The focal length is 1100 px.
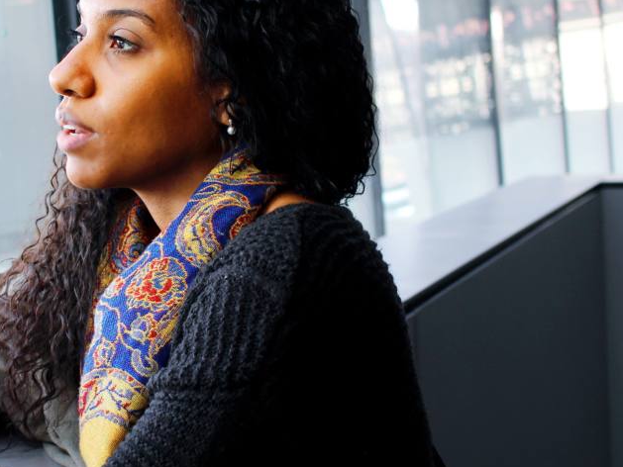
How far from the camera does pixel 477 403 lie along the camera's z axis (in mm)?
2363

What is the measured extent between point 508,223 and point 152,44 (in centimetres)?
197

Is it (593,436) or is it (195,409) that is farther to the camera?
(593,436)

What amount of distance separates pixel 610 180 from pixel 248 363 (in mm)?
3409

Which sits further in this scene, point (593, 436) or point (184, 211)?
point (593, 436)

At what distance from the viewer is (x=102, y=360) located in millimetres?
1049

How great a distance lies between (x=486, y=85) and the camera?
626 centimetres

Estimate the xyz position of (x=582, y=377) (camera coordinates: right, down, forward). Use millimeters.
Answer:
(837, 447, 3554)

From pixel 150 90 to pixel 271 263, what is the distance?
0.91ft

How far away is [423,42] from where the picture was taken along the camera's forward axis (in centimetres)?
512

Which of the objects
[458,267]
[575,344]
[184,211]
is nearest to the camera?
[184,211]

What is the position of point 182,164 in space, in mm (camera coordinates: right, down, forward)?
(-140, -75, 1187)

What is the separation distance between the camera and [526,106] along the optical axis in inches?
285

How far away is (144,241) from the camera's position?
1.27 metres

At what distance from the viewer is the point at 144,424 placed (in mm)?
917

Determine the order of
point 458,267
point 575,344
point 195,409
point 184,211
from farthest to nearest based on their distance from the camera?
point 575,344 → point 458,267 → point 184,211 → point 195,409

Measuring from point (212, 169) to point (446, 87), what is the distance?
4.42 meters

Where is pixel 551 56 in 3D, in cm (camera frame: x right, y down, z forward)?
(170, -127, 810)

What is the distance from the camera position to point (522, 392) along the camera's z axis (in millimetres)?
2779

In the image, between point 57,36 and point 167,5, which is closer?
point 167,5

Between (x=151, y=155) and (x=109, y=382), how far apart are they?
26cm

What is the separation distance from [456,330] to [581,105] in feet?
22.9

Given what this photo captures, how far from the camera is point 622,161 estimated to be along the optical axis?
414 inches
